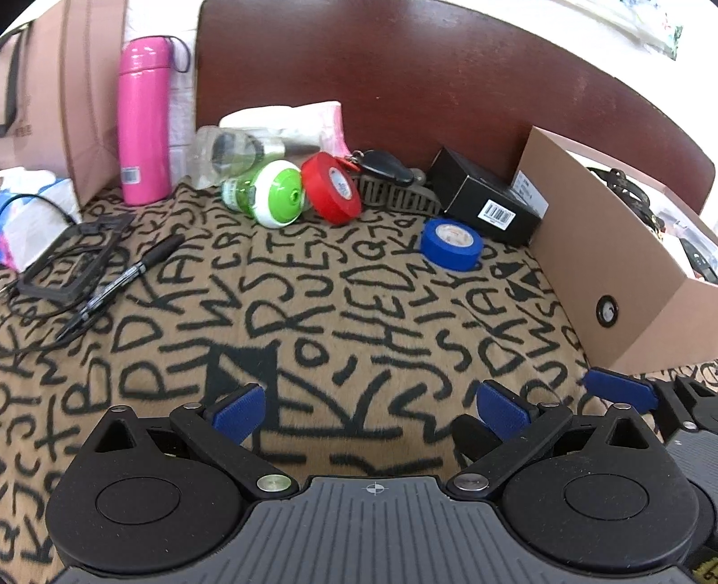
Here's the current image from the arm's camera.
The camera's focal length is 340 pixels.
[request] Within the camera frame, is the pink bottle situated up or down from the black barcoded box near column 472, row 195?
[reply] up
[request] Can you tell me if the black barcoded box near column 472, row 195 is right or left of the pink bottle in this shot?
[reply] right
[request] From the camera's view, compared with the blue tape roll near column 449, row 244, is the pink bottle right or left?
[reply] left
